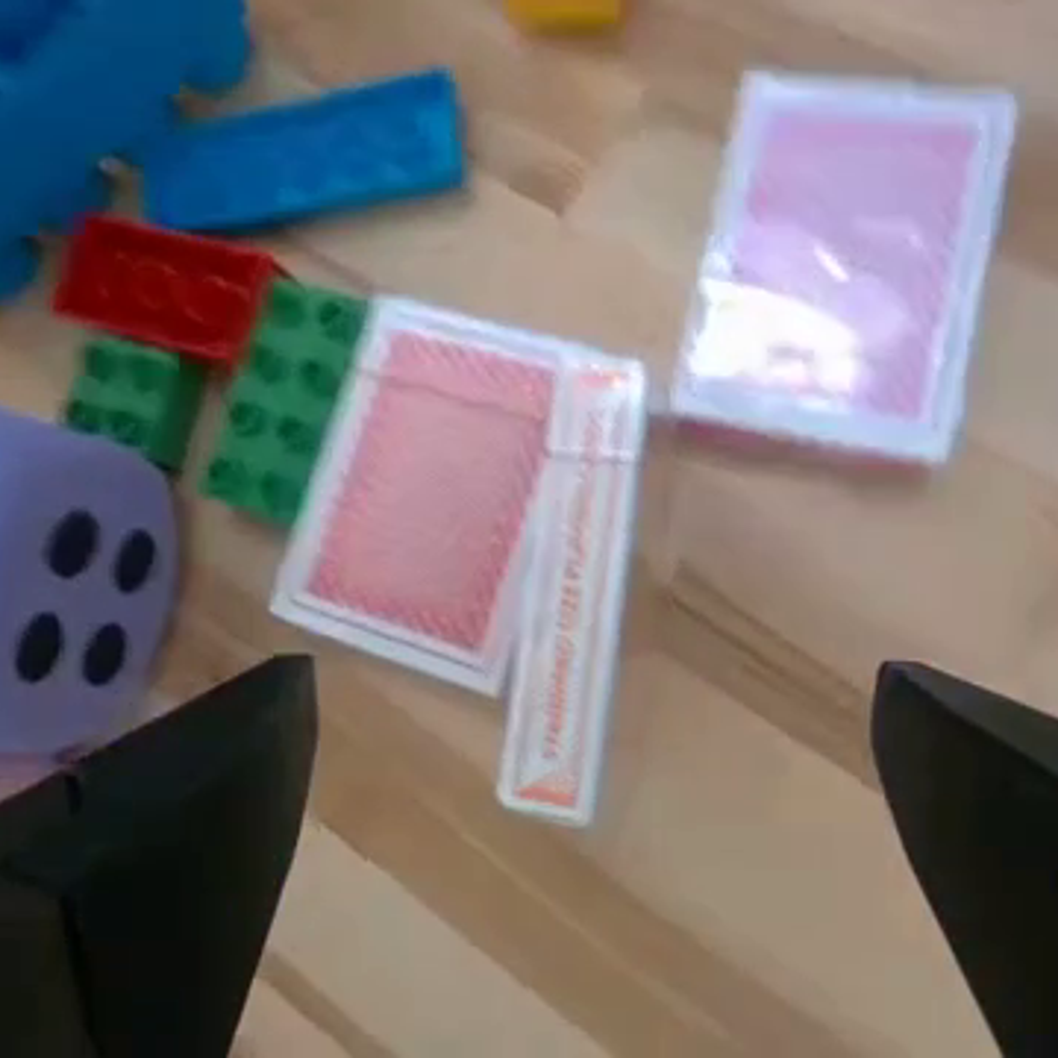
Q1. Tell me how wide the red brick @ (x=166, y=286) is. (Unit: inches)
A1. About 1.2 in

